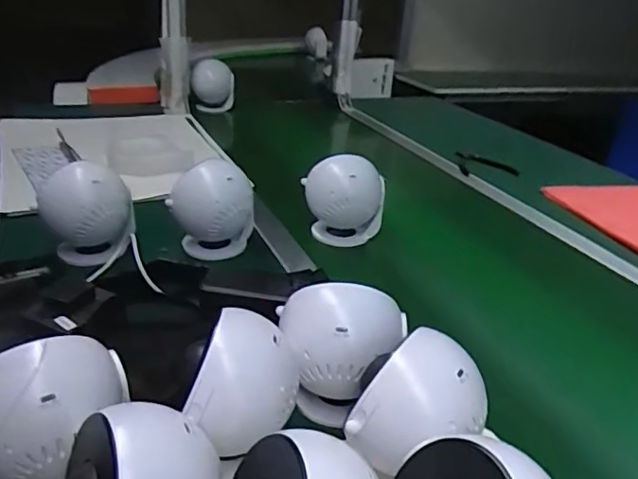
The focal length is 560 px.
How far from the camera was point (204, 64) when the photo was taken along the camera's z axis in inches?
56.39

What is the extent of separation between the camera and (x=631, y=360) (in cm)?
107.6

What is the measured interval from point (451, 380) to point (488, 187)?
2.560 ft

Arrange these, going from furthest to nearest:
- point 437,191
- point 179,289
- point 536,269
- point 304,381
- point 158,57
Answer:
point 158,57 → point 437,191 → point 536,269 → point 179,289 → point 304,381

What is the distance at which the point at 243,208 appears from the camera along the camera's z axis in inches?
28.91

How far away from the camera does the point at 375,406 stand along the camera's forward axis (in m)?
0.387

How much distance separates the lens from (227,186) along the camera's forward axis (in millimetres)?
706

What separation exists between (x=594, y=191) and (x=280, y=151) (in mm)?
757

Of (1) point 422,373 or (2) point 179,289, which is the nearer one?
(1) point 422,373

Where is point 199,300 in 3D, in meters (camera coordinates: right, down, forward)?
(-0.124, 0.063, 0.582)

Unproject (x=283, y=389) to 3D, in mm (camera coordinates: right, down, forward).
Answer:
(-26, 108, 407)

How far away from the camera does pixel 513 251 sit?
915 millimetres

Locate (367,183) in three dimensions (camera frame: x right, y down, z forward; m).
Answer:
(0.068, -0.079, 0.789)

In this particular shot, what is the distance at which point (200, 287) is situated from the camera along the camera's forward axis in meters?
0.591

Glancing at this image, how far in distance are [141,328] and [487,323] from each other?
0.633 metres

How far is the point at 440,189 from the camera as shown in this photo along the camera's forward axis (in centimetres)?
110.9

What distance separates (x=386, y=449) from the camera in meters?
0.388

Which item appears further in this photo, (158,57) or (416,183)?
(158,57)

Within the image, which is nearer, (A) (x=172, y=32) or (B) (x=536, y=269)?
(B) (x=536, y=269)

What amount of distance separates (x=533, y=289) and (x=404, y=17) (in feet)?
5.471

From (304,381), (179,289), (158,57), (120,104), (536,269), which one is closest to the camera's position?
(304,381)

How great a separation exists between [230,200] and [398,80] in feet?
5.365

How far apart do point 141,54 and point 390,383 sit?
1.508m
